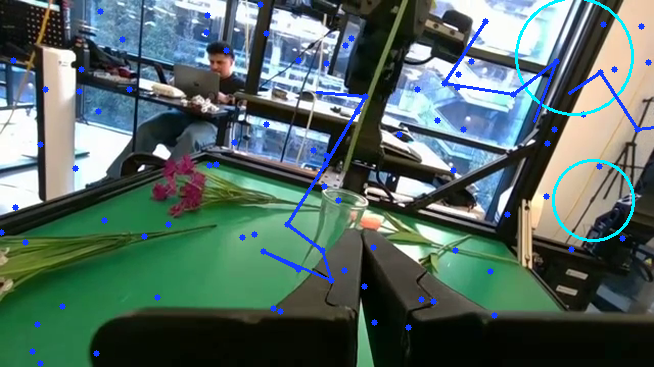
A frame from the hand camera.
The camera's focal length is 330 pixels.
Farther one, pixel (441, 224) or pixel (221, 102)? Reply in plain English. Pixel (221, 102) sits farther back.
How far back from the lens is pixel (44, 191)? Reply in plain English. 6.9 feet, roughly.
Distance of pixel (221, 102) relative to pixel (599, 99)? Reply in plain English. About 11.6 feet apart.
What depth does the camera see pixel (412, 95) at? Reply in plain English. Close to 11.7 feet.
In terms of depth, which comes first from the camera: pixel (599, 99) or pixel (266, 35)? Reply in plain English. Should be pixel (266, 35).
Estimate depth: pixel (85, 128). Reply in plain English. I'd estimate 12.0 feet.
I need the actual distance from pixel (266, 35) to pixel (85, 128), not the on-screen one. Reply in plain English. My estimate is 11.6 feet.
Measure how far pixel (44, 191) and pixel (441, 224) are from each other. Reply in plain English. Around 8.2 feet.
